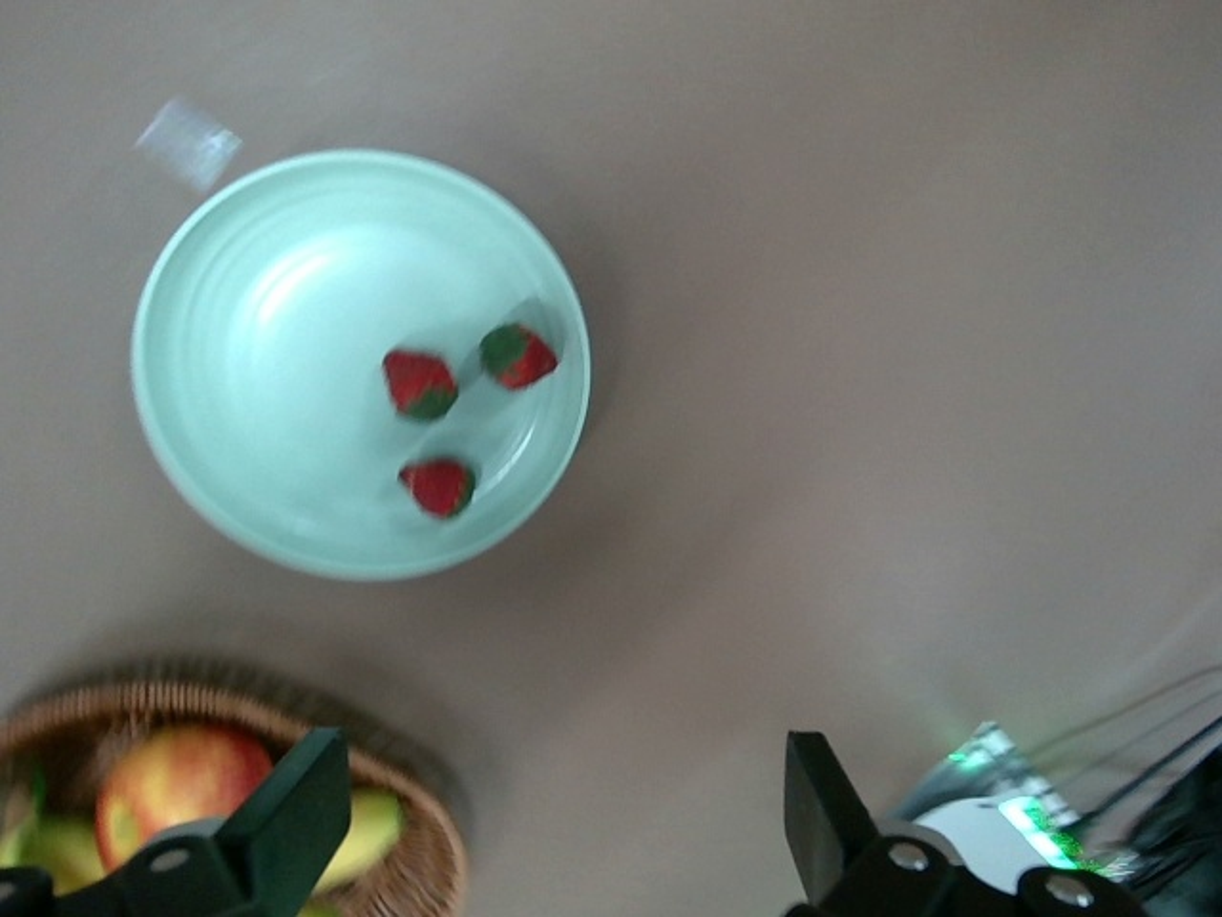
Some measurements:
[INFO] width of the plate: 20 centimetres
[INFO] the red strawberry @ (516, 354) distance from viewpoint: 35 centimetres
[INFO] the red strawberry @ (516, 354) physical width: 3 centimetres
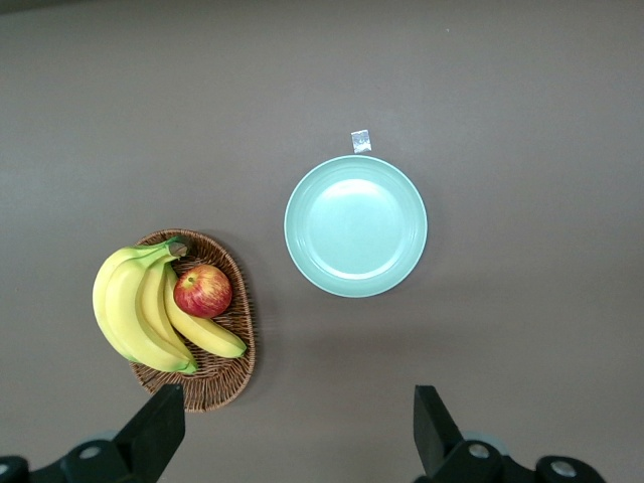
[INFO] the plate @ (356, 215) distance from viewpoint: 56 centimetres
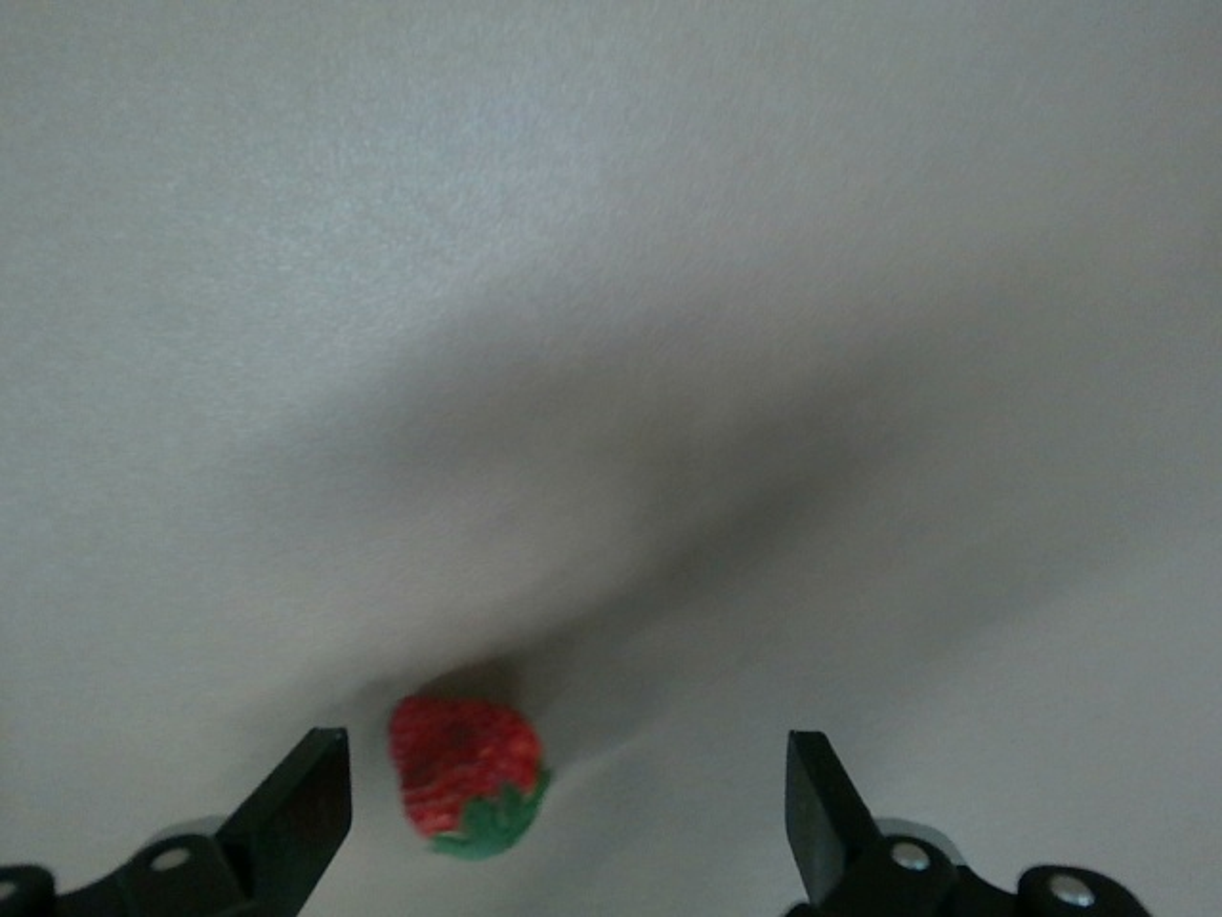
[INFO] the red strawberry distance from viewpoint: 15 centimetres
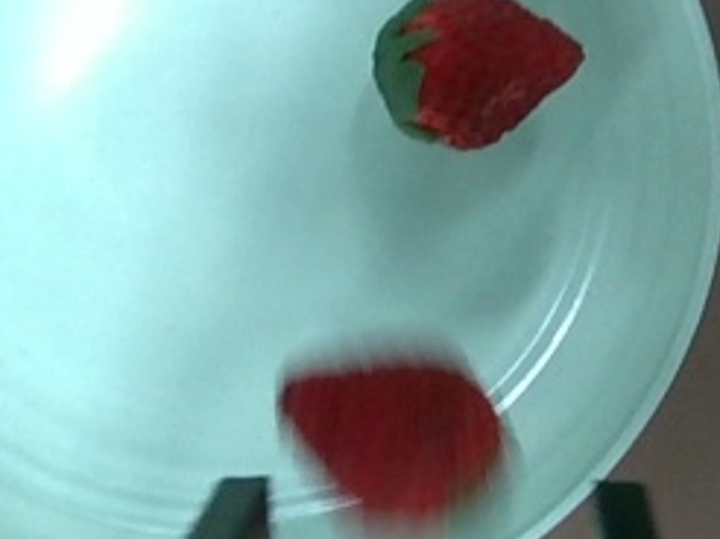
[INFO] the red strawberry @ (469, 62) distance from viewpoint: 21 centimetres
